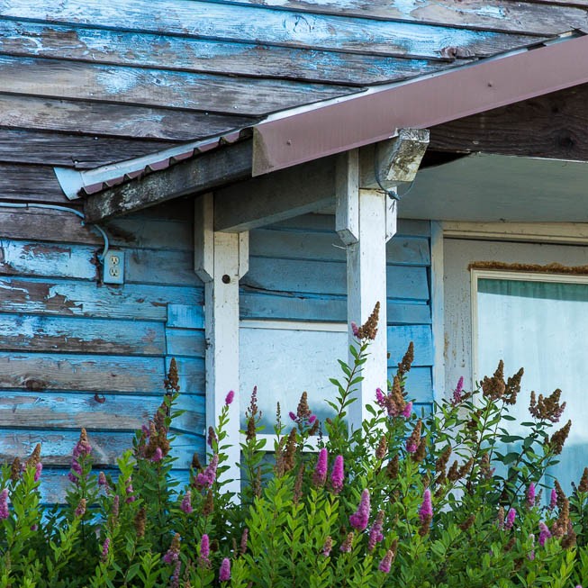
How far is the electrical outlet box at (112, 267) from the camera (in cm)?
1025.8
